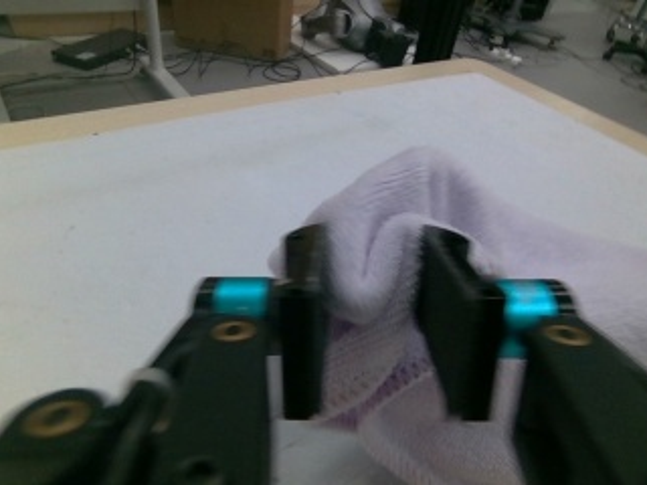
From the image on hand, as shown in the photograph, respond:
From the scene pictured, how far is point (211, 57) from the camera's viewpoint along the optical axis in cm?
210.3

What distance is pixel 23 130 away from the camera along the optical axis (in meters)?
0.310

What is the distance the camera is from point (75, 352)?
171 millimetres

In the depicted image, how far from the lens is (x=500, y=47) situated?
110.11 inches

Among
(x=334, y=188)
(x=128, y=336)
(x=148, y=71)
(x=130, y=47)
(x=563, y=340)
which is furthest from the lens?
(x=130, y=47)

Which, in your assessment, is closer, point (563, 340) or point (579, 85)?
point (563, 340)

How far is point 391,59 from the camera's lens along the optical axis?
7.319 ft

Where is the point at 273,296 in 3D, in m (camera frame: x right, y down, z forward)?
(-0.009, 0.010, 0.081)

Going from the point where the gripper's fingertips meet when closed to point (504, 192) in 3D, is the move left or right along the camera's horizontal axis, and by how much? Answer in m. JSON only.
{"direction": "right", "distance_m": 0.113}

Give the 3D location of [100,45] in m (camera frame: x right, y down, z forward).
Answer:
(-0.977, -0.863, 1.920)

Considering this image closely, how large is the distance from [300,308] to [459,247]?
0.039 metres

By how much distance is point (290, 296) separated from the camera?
7.8 cm

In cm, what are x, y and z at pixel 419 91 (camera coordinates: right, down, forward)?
(9.2, -14.4, 41.8)

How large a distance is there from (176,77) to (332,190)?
6.110 ft

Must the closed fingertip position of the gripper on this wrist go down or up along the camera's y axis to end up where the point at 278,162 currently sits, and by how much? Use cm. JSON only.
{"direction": "up", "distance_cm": 6.0}

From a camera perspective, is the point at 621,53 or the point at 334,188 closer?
the point at 334,188

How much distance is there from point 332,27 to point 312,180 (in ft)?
7.410

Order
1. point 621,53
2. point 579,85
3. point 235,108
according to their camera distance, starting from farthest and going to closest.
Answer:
1. point 621,53
2. point 579,85
3. point 235,108

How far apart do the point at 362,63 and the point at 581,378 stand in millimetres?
2364

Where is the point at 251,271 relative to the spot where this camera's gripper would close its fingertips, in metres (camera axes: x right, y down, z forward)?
(-0.046, 0.007, 0.100)

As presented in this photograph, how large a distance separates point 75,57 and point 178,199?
1.985 m

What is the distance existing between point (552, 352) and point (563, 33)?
4.094m

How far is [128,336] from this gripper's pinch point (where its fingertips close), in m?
0.116

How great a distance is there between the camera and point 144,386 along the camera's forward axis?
61 millimetres

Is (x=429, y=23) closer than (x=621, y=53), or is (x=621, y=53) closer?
(x=429, y=23)

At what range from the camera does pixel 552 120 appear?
1.333ft

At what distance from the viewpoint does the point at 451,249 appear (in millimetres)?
93
